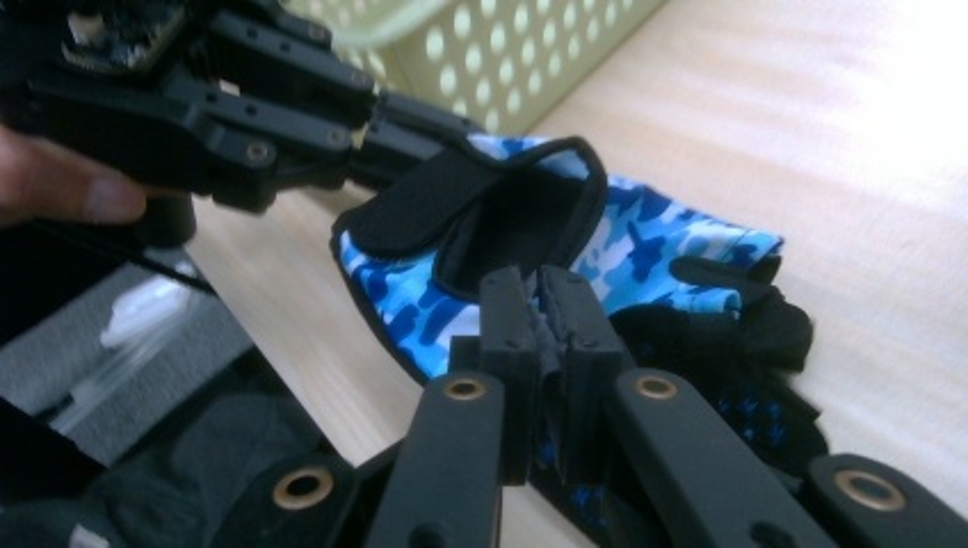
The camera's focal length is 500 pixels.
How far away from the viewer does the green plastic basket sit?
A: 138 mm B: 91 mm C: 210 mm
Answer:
C: 210 mm
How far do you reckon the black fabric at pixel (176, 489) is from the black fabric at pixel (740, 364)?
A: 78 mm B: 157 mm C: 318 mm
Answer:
C: 318 mm
